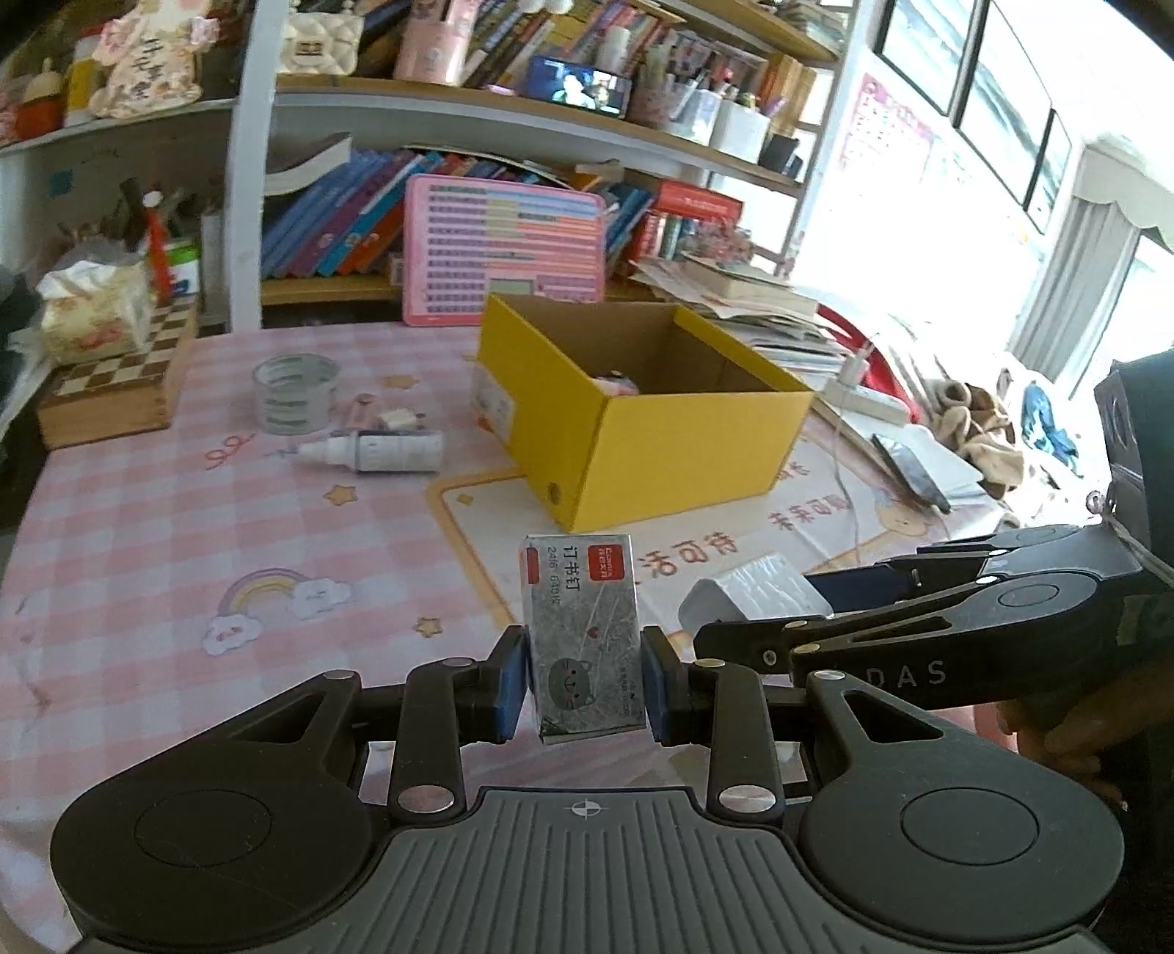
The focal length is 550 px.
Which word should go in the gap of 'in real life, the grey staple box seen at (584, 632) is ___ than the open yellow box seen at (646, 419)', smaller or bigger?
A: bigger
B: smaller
B: smaller

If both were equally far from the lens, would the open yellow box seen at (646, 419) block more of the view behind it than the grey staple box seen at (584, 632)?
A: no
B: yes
B: yes

